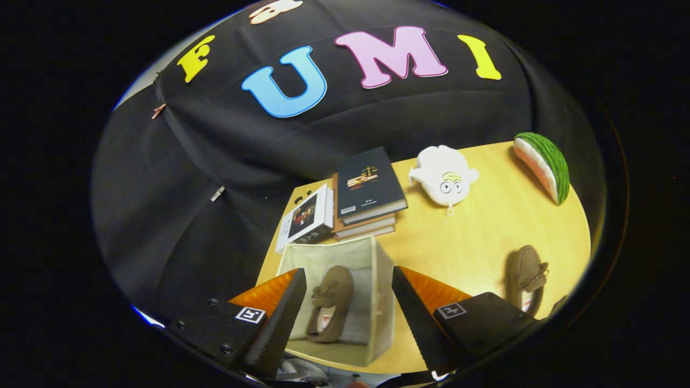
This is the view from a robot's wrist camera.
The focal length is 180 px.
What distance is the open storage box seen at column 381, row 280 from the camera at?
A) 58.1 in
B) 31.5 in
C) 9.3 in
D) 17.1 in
C
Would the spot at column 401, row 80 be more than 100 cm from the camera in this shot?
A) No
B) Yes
A
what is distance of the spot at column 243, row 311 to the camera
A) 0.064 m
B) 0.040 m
A
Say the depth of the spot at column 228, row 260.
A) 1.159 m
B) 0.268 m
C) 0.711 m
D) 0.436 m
C
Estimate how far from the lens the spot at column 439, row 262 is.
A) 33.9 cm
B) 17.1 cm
A
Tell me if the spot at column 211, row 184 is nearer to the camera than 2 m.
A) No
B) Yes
B
